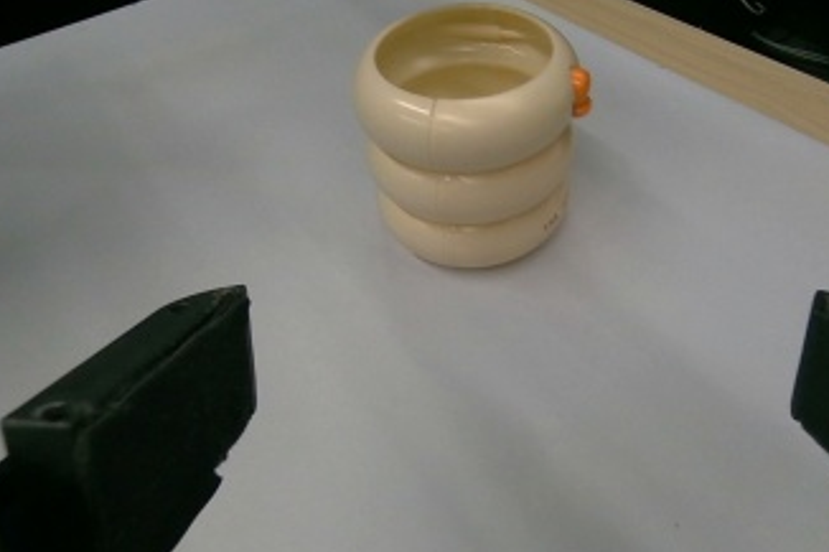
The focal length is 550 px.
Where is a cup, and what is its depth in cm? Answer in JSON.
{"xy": [469, 136], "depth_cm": 21.9}
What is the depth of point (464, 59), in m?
0.28
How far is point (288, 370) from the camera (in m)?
0.26
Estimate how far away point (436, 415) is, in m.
0.24
